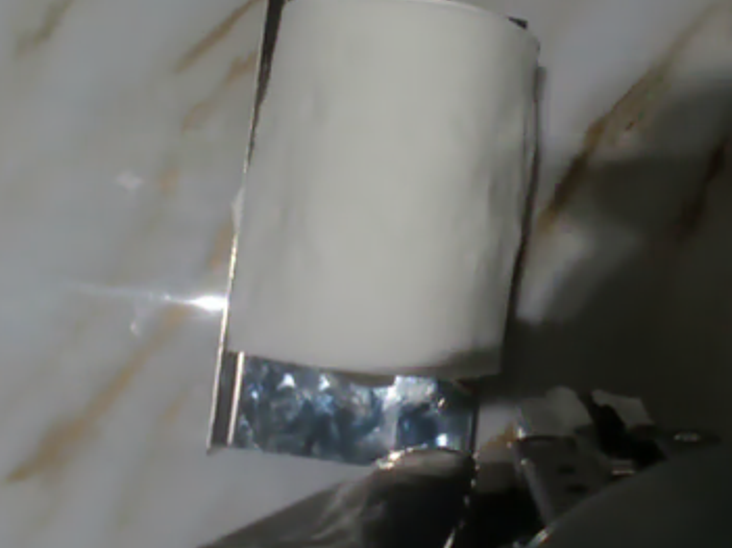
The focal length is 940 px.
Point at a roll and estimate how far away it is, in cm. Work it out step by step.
Location: (393, 146)
Edges: (249, 164), (523, 204)
Span in pixels = √((523 - 249)² + (204 - 164)²) = 277 px
Actual span ≈ 8.5 cm
Distance = focal length × actual span / span in pixels = 940 × 8.5 / 277 = 28.8 cm
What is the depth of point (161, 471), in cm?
36.5
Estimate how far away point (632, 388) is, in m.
0.374
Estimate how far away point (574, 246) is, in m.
0.376
